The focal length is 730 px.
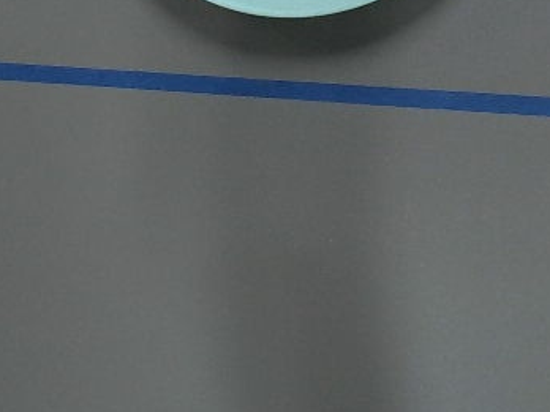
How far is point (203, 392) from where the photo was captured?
1.376ft

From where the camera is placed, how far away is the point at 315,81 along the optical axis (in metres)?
0.398

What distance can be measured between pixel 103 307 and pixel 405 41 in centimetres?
22.7

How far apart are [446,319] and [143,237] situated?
0.175 m

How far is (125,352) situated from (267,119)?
0.518 ft

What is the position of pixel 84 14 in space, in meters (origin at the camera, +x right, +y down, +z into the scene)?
(-0.110, -0.110, 0.419)

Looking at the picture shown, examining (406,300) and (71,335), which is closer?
(406,300)

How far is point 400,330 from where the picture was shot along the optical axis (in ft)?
1.305

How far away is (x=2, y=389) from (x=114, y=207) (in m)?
0.130

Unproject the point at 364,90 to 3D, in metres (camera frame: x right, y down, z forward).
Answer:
(0.049, -0.063, 0.393)

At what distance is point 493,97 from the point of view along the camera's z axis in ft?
1.249

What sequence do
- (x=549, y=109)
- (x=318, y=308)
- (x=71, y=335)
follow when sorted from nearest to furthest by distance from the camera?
(x=549, y=109) → (x=318, y=308) → (x=71, y=335)

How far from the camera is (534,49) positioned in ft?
1.234

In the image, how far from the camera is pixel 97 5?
0.418 m

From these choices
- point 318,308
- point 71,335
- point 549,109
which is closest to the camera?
point 549,109

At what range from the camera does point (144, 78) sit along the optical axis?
41.4 cm

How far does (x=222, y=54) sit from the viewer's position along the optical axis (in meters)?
0.406

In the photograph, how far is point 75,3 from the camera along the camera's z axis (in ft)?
1.378

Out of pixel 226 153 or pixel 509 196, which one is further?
pixel 226 153

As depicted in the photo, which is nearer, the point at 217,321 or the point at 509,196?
the point at 509,196

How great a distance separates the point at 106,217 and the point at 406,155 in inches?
6.87

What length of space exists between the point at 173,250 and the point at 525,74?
0.215 metres

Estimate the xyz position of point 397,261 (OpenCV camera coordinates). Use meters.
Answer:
(0.067, 0.030, 0.396)
